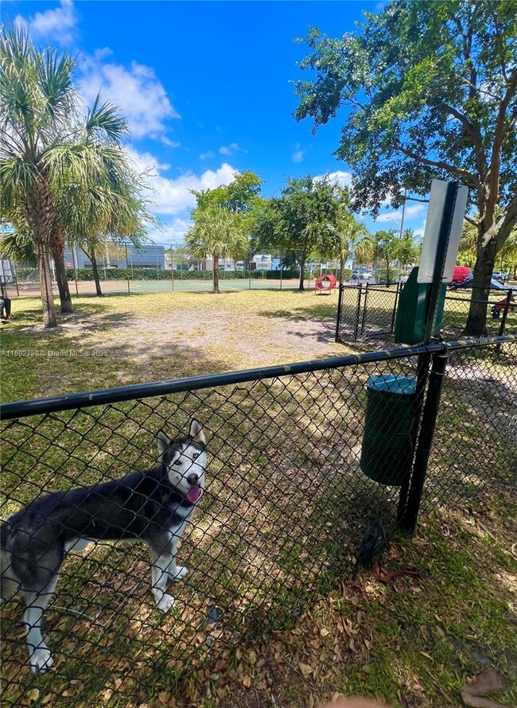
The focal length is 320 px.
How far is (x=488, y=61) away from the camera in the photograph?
5.96 metres

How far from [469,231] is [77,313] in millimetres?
22144

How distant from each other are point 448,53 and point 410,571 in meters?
7.91

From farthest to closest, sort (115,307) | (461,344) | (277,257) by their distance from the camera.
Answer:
(277,257)
(115,307)
(461,344)

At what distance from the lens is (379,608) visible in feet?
5.44

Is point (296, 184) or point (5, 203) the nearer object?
point (5, 203)

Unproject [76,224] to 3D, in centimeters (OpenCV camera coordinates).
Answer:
(-433, -308, 764)

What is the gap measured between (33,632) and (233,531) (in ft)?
3.62

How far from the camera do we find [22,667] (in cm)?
138

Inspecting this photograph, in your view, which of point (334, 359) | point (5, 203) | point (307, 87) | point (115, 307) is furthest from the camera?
point (115, 307)

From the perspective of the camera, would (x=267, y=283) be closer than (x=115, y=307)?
No

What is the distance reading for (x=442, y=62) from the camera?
5.73 metres

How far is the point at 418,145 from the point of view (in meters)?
8.05

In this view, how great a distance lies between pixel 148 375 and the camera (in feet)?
16.3

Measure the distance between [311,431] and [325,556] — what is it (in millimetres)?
1593

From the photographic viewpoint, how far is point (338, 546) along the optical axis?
2010 millimetres

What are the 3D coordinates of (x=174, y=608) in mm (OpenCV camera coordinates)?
(-441, 1338, 1684)

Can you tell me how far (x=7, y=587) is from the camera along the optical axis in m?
1.29

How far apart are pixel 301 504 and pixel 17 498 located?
6.97ft

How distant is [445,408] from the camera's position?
3.95 metres

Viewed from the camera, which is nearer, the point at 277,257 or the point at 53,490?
the point at 53,490

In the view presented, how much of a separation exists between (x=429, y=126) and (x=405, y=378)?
343 inches

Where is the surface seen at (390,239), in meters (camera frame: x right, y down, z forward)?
(10.32, -8.95, 25.14)
